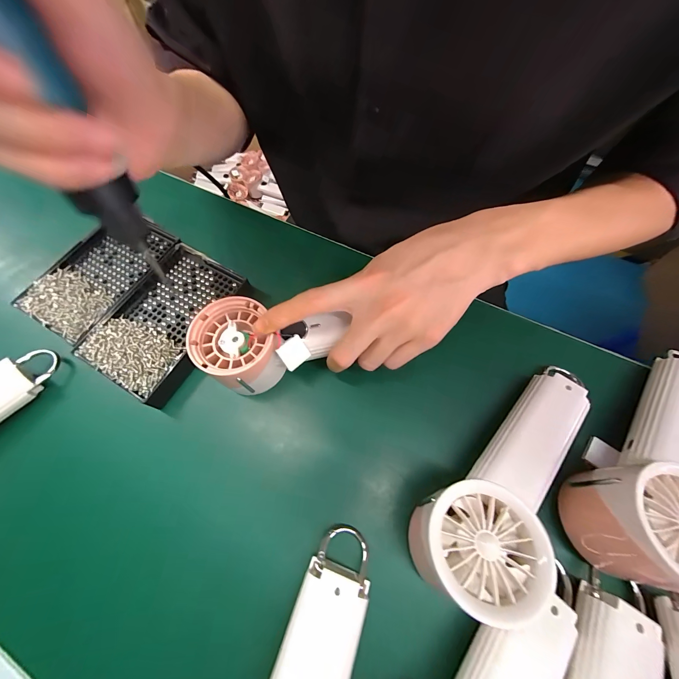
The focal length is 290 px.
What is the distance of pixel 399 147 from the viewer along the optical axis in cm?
23.4

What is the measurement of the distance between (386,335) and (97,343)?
0.785 feet

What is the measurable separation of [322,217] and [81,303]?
248 mm

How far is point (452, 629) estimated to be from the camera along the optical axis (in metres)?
0.182

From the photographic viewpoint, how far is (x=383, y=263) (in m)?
0.203

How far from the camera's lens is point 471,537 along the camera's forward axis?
0.160 meters

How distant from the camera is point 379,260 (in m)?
0.206

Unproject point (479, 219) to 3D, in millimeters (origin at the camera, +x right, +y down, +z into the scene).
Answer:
(98, -84, 204)

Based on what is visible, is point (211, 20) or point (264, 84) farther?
point (264, 84)

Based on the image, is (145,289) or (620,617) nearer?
(620,617)

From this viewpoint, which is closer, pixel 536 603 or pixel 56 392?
pixel 536 603

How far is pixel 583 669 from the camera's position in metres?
0.164

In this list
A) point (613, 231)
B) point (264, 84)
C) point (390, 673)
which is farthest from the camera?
point (264, 84)

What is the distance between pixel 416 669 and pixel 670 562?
0.154 metres

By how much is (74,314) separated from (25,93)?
21.4cm

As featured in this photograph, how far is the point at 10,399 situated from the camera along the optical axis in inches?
9.24

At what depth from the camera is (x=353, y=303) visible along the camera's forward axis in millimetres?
202

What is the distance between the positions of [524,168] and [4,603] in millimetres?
473

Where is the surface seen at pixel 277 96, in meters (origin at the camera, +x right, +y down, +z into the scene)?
(-0.057, -0.222, 0.266)

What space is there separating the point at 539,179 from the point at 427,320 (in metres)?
0.131

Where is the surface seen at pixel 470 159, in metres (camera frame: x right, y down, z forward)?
(0.099, -0.136, 0.220)

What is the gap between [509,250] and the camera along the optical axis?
19.9 cm

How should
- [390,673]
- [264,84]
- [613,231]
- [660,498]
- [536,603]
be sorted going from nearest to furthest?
[536,603]
[660,498]
[390,673]
[613,231]
[264,84]
